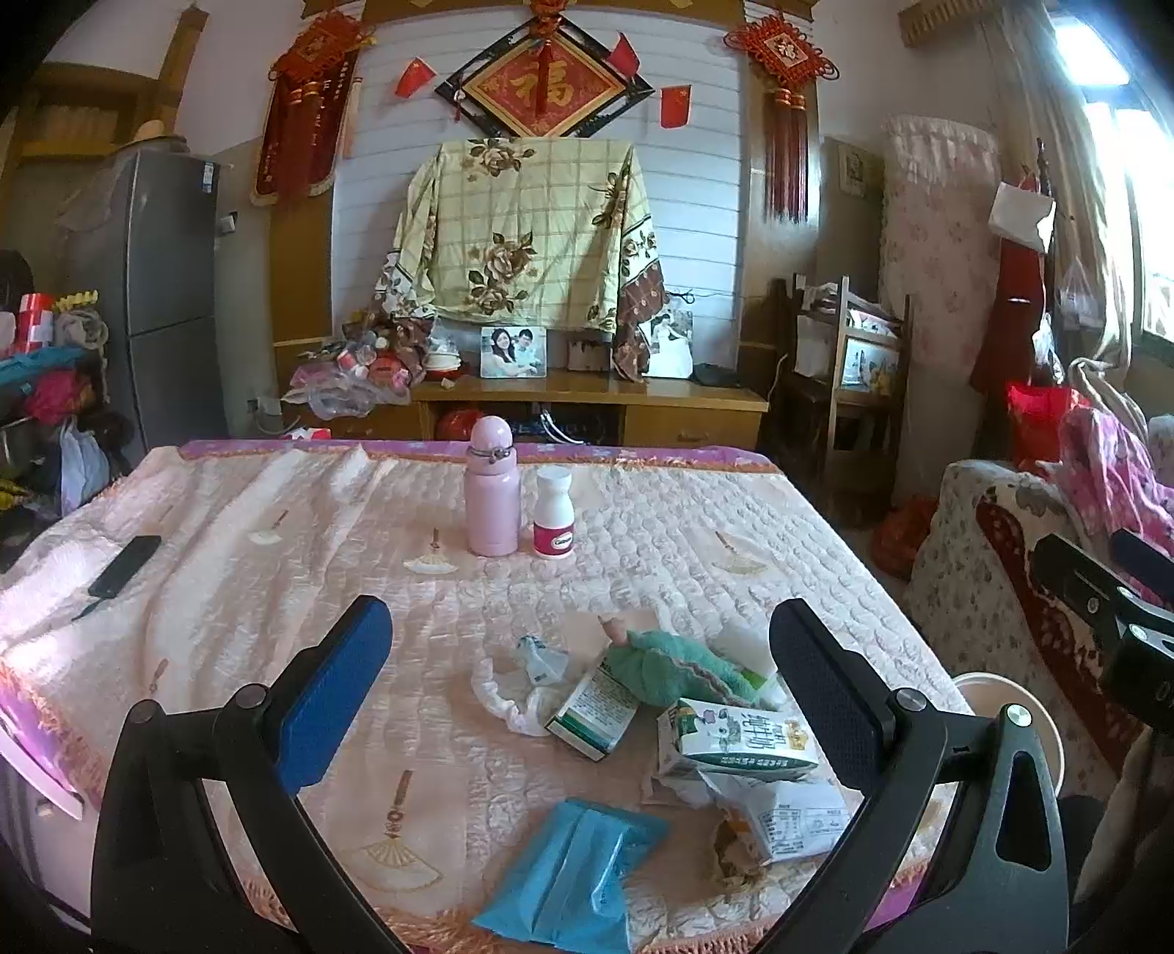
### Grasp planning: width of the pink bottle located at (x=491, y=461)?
64 millimeters

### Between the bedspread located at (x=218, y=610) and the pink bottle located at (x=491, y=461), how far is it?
379 millimeters

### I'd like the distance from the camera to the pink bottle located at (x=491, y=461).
491 millimeters

